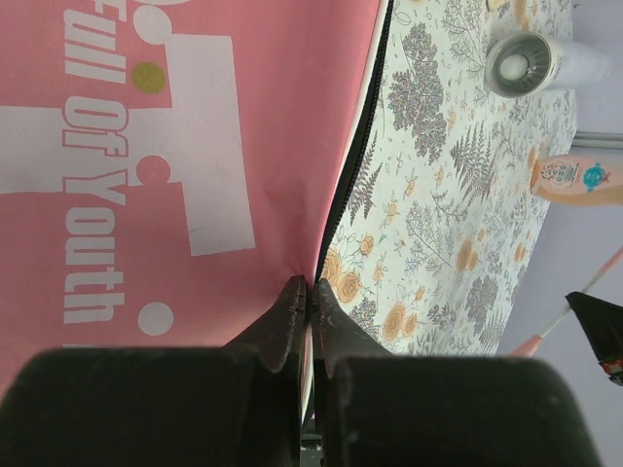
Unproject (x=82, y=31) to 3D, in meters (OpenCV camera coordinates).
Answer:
(-0.076, -0.068, 0.124)

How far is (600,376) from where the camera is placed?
71.2 centimetres

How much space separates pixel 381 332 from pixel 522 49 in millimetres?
336

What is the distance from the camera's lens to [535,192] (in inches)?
26.60

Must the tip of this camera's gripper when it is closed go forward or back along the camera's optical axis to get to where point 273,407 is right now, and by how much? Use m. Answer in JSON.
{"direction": "back", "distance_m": 0.099}

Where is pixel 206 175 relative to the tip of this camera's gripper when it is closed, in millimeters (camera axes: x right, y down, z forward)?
(-42, -45, 8)

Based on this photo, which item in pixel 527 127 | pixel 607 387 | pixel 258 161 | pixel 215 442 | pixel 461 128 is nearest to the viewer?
pixel 215 442

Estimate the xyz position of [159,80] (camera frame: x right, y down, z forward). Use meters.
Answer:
(-0.057, -0.059, 0.140)

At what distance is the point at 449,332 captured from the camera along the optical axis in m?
0.534

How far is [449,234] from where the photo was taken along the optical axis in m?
0.453

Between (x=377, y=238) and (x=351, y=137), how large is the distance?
0.208 m

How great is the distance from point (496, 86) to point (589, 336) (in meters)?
0.291

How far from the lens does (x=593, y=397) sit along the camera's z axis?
2.318 ft

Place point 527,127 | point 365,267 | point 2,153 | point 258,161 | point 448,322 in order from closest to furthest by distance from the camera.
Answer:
point 2,153 → point 258,161 → point 365,267 → point 448,322 → point 527,127

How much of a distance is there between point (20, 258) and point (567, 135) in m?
0.952

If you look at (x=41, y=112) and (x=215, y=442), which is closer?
(x=215, y=442)

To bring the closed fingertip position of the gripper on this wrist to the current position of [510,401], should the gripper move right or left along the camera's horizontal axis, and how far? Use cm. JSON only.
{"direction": "right", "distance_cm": 1.8}

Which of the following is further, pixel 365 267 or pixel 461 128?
pixel 461 128

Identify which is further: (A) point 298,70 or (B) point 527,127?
(B) point 527,127

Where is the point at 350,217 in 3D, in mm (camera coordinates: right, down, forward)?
(30, -16, 302)

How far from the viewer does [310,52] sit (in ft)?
0.483

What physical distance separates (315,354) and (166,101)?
115mm

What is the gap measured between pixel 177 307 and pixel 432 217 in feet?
1.045

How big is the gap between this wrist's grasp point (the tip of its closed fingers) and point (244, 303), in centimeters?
3.4

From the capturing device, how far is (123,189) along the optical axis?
14.1 centimetres

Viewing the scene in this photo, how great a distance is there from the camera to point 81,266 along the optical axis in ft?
0.451

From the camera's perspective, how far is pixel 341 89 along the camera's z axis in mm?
140
